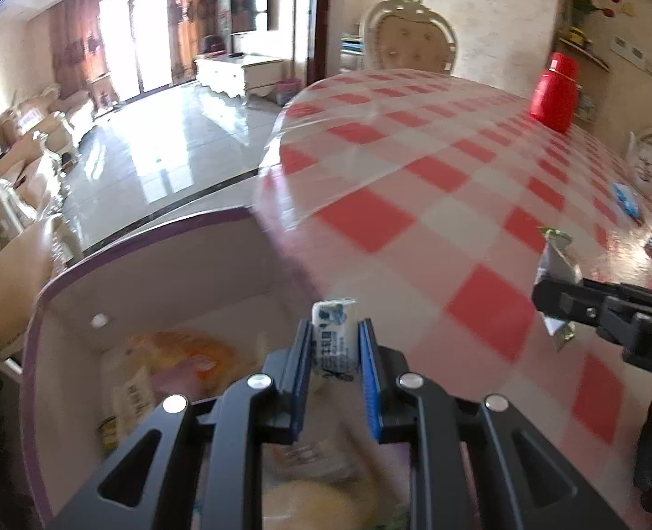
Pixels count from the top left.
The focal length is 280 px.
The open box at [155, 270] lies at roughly 0.233 m from the camera.
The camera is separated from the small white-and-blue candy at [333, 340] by 0.118 m.
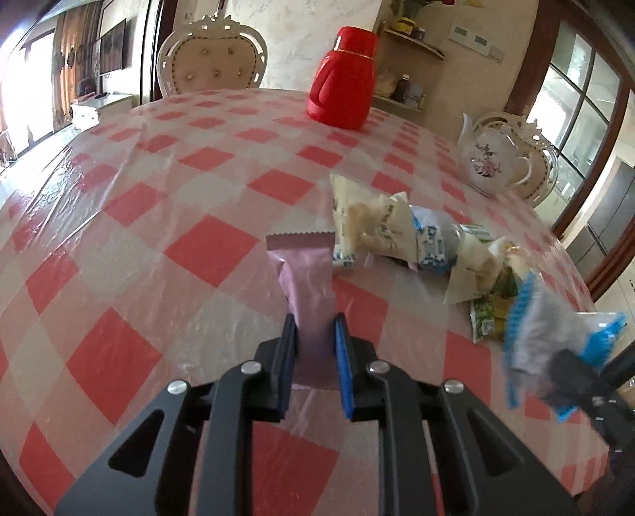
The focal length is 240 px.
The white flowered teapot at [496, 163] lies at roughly 0.368 m from the camera.
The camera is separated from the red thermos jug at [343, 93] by 0.403 m.
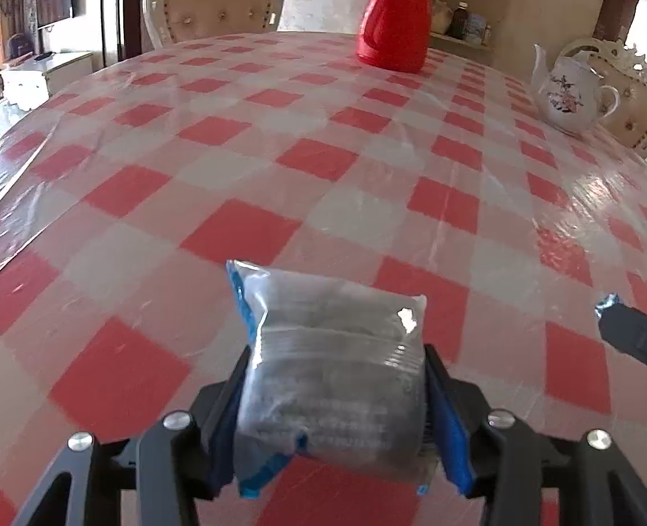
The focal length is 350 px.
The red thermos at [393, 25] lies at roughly 0.501 m from the camera.
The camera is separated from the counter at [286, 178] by 0.253 m.
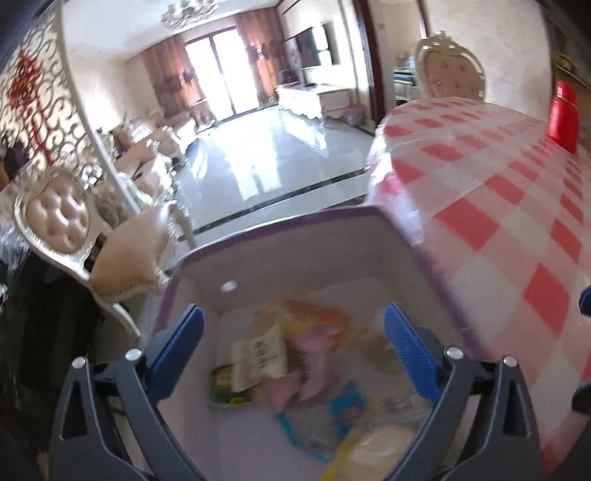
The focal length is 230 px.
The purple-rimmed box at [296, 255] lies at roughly 0.277 m from the camera.
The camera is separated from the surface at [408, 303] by 0.227 m.
